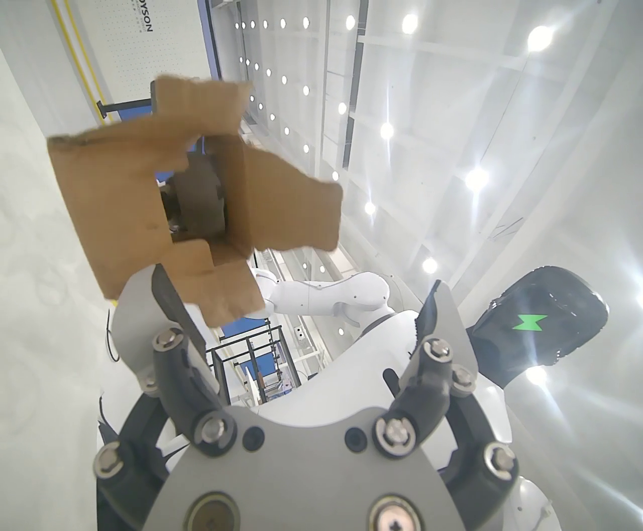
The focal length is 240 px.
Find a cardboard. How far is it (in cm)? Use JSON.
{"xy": [103, 168], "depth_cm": 10.2}
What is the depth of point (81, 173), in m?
0.097
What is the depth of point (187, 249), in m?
0.141
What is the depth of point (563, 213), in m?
2.792
